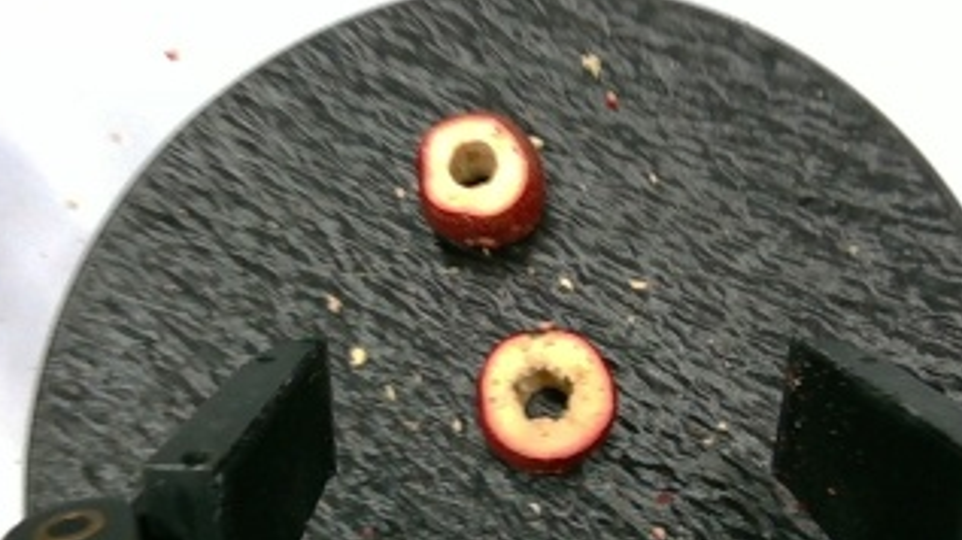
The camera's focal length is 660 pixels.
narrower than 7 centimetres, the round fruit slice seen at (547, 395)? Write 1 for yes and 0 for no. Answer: 1
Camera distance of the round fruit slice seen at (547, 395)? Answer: 13.8 centimetres
